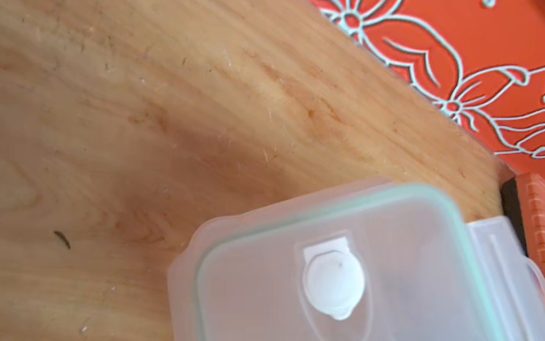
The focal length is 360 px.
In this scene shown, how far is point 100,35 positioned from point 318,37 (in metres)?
0.250

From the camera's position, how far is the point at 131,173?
10.04 inches

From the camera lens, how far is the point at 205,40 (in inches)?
13.40

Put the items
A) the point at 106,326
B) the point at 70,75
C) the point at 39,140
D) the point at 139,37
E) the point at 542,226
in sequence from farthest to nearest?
1. the point at 542,226
2. the point at 139,37
3. the point at 70,75
4. the point at 39,140
5. the point at 106,326

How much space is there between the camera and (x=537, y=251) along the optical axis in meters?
0.476

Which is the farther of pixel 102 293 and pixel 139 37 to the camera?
pixel 139 37

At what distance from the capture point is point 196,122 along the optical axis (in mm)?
300

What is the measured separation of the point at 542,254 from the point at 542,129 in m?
0.244

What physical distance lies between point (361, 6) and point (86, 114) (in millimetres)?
374

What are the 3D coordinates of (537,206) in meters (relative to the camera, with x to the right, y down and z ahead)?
(0.400, 0.051, 0.507)

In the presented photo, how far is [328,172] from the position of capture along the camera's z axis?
1.197 ft

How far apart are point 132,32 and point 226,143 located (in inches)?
4.23

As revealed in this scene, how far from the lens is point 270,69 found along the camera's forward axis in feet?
1.224

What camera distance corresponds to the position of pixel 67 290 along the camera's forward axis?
208 mm

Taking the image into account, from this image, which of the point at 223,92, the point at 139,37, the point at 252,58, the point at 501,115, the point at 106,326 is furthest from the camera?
the point at 501,115

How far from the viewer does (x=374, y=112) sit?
45.1 cm

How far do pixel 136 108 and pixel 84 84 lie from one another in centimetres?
3.5

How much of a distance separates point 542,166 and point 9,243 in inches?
32.56

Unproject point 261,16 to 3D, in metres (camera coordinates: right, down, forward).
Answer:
(-0.009, -0.153, 0.398)

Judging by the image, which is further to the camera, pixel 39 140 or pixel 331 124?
pixel 331 124

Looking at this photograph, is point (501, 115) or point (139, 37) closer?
point (139, 37)

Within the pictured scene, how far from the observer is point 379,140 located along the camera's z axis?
0.436m

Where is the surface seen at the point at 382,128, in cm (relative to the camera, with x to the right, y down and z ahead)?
(14.1, -4.9, 44.9)
